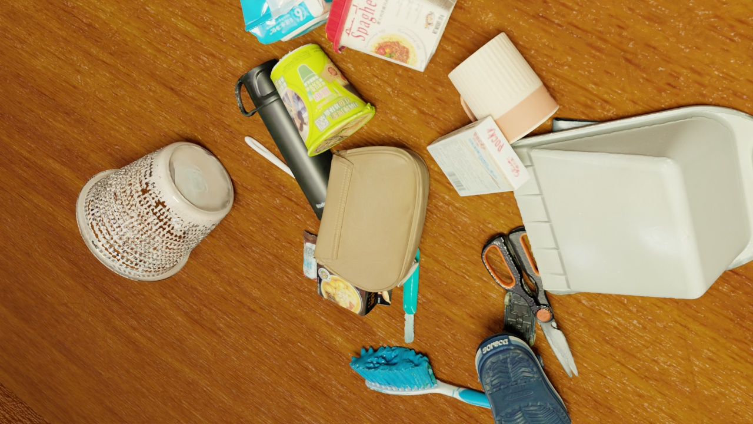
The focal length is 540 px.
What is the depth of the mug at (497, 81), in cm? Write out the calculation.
Edge pixels: (472, 54), (530, 132)
Actual size across the line of sight ≈ 11.5 cm
Size in pixels = √((530 − 472)² + (132 − 54)²) = 97 px
Depth = focal length × actual size / size in pixels = 540 × 11.5 / 97 = 64.0 cm
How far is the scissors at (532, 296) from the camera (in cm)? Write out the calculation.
Edge pixels: (513, 228), (569, 377)
Actual size across the line of sight ≈ 22.3 cm
Size in pixels = √((569 − 513)² + (377 − 228)²) = 159 px
Depth = focal length × actual size / size in pixels = 540 × 22.3 / 159 = 75.7 cm
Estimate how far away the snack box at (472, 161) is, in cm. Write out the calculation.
Edge pixels: (466, 125), (510, 191)
Actual size across the line of sight ≈ 9.8 cm
Size in pixels = √((510 − 466)² + (191 − 125)²) = 79 px
Depth = focal length × actual size / size in pixels = 540 × 9.8 / 79 = 67.0 cm
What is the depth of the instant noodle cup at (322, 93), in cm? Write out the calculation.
Edge pixels: (289, 52), (345, 138)
Actual size across the line of sight ≈ 14.1 cm
Size in pixels = √((345 − 289)² + (138 − 52)²) = 103 px
Depth = focal length × actual size / size in pixels = 540 × 14.1 / 103 = 73.9 cm
